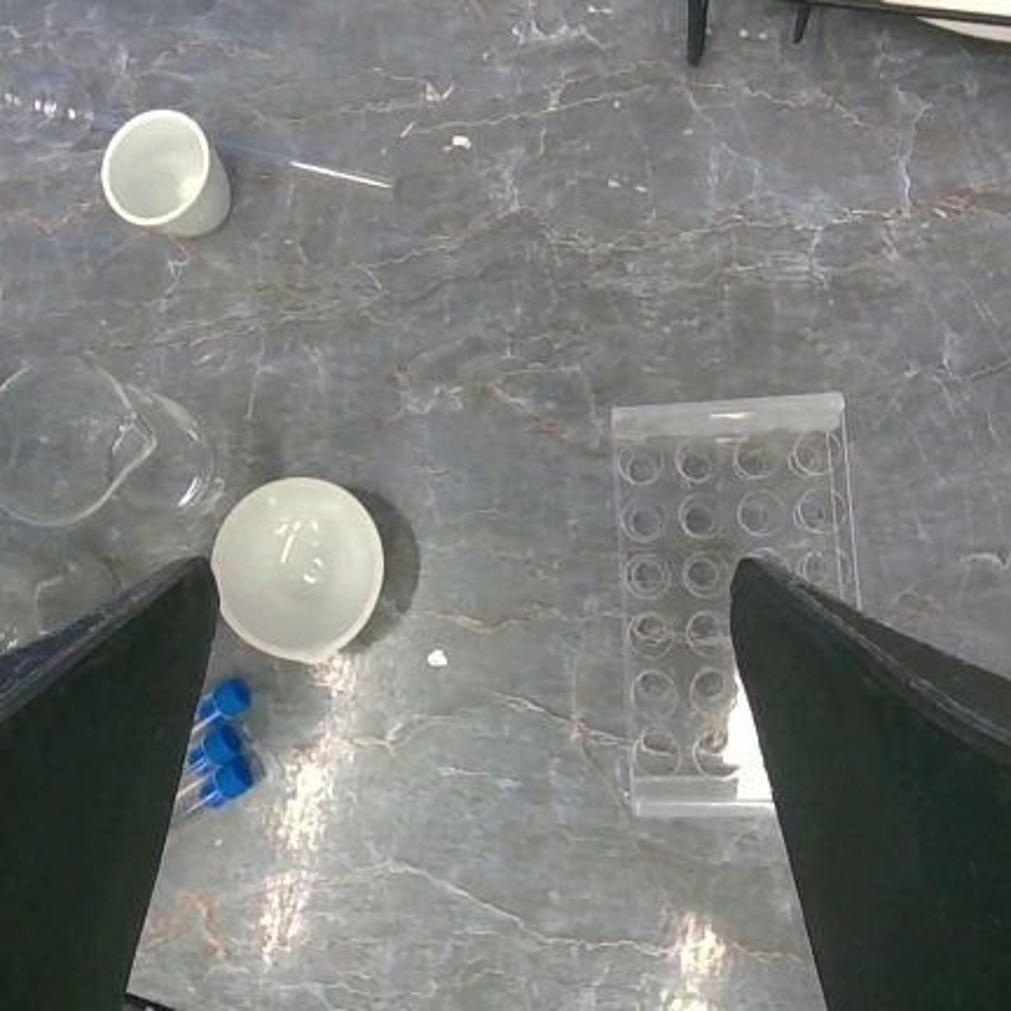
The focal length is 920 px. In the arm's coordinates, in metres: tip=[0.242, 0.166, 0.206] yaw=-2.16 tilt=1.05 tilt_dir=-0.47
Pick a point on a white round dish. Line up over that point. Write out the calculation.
White round dish: at (296, 555)
Spot straight below the gripper: (578, 594)
Error right in the image ≈ -0.102 m
Error up in the image ≈ 0.015 m
Image right, in the arm's axes = (cos(yaw), sin(yaw)) = (cos(-2.16), sin(-2.16)) = (-0.556, -0.831)
Image up, in the arm's axes = (-sin(yaw), cos(yaw)) = (0.831, -0.556)
Move = error right × image right + error up × image up = -0.102 × (-0.556, -0.831) + 0.015 × (0.831, -0.556) = (0.069, 0.076) m
New position = tip + move = (0.242, 0.166) + (0.069, 0.076) = (0.311, 0.242) m
Distance to move = √(0.069² + 0.076²) = 0.103 m
Already lined up (within 0.02 m)? 0.103 ≥ 0.02, so no
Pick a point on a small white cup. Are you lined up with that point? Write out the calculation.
Small white cup: at (167, 181)
Spot straight below the gripper: (578, 594)
Error right in the image ≈ -0.156 m
Error up in the image ≈ 0.163 m
Image right, in the arm's axes = (cos(yaw), sin(yaw)) = (cos(-2.16), sin(-2.16)) = (-0.556, -0.831)
Image up, in the arm's axes = (-sin(yaw), cos(yaw)) = (0.831, -0.556)
Move = error right × image right + error up × image up = -0.156 × (-0.556, -0.831) + 0.163 × (0.831, -0.556) = (0.222, 0.039) m
New position = tip + move = (0.242, 0.166) + (0.222, 0.039) = (0.464, 0.205) m
Distance to move = √(0.222² + 0.039²) = 0.225 m
Lined up (within 0.02 m)? 0.225 ≥ 0.02, so no
